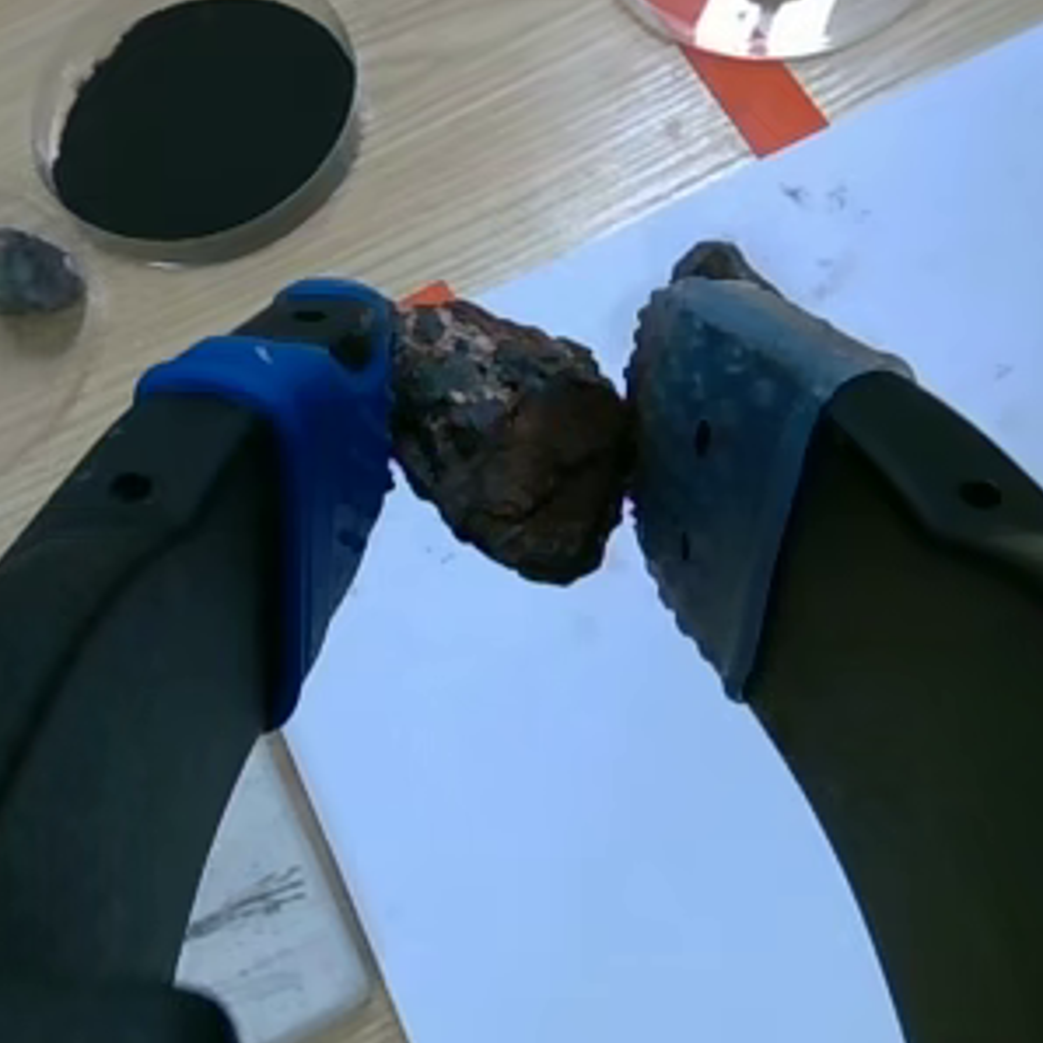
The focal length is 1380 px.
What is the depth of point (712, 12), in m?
0.360
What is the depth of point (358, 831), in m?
0.286
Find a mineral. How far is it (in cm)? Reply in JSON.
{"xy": [509, 446], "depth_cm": 14.4}
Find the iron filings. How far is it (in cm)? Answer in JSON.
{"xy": [201, 117], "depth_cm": 37.1}
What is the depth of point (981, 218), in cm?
32.4
